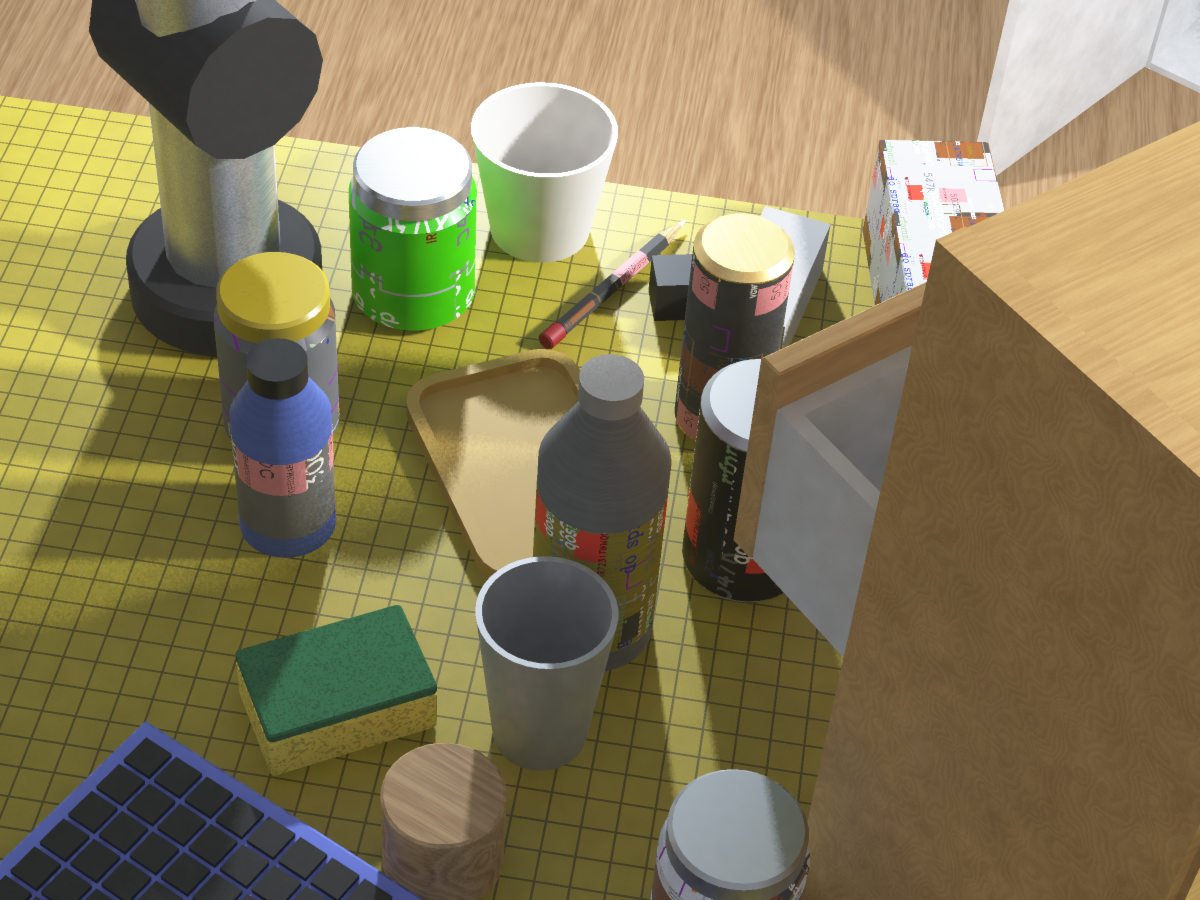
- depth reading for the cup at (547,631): 1115 millimetres
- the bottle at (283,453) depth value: 1140 millimetres
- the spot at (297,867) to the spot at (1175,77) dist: 1947 millimetres
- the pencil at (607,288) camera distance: 1338 millimetres
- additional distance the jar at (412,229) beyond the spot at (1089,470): 506 millimetres
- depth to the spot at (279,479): 1154 millimetres
